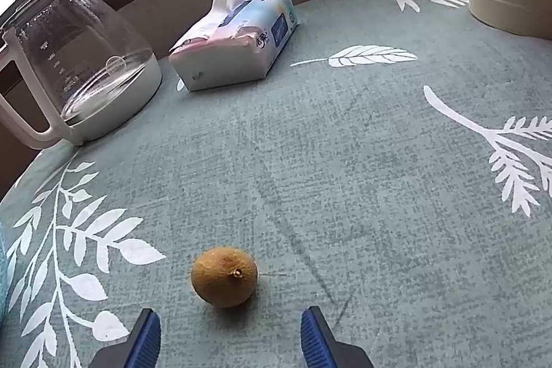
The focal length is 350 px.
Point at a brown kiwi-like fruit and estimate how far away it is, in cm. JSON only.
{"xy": [222, 276], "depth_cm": 14.4}
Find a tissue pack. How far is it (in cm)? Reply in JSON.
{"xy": [235, 44], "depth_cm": 26.9}
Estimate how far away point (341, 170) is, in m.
0.178
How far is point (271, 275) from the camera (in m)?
0.157
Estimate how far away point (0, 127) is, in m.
0.664
